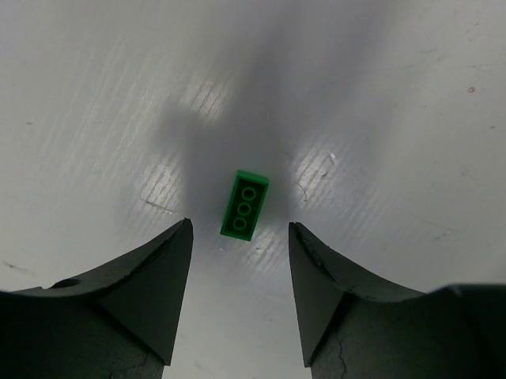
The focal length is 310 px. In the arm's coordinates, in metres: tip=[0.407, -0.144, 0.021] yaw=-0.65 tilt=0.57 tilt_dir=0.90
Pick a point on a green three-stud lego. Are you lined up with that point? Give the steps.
Green three-stud lego: at (244, 205)
Going straight down, the gripper lands at: (239, 225)
Offset right in the image: about 0.002 m
Offset up in the image: about 0.009 m
Image right, in the arm's axes = (cos(yaw), sin(yaw)) = (cos(-0.65), sin(-0.65)) = (0.796, -0.605)
Image up, in the arm's axes = (-sin(yaw), cos(yaw)) = (0.605, 0.796)
Move = offset right * image right + offset up * image up = 0.002 * (0.796, -0.605) + 0.009 * (0.605, 0.796) = (0.007, 0.006) m
Goal = tip + move = (0.407, -0.144) + (0.007, 0.006) = (0.414, -0.138) m
Length of the move = sqrt(0.007^2 + 0.006^2) = 0.009 m
Lined up (within 0.02 m)? 0.009 < 0.02, so yes
